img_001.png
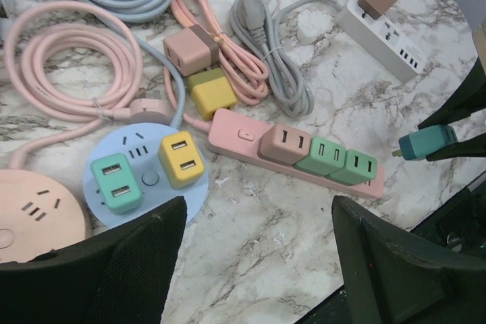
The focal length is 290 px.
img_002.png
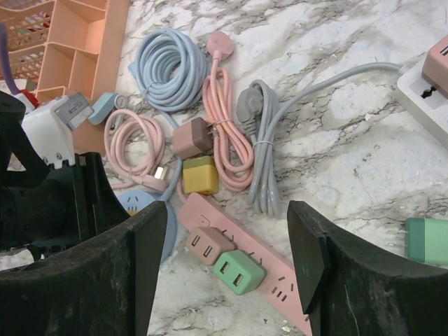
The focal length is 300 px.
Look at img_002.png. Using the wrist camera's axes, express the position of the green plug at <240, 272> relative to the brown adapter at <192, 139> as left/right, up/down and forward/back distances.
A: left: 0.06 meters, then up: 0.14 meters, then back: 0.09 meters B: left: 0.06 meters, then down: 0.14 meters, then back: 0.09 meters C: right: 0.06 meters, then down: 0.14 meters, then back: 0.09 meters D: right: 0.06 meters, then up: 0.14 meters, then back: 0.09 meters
C
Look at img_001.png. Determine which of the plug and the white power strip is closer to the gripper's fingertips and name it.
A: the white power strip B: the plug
B
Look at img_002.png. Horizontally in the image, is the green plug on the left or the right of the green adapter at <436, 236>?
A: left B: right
A
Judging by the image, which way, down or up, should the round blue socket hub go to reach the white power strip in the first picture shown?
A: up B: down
A
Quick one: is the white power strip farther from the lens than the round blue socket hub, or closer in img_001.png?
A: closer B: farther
B
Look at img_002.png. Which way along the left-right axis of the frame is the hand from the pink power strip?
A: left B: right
B
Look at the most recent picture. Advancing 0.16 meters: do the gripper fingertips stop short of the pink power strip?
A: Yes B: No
B
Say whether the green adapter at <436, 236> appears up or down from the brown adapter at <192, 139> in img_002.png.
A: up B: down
B
